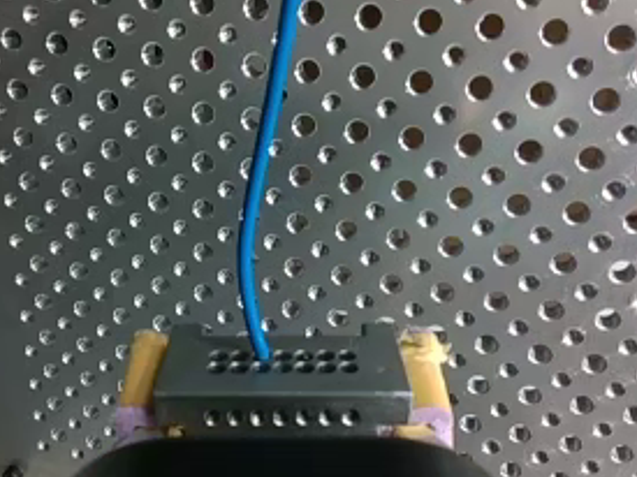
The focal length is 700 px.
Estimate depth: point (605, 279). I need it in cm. 26.3 centimeters.
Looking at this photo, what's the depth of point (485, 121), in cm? 24.9 centimeters.
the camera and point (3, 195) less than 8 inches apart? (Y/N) N.
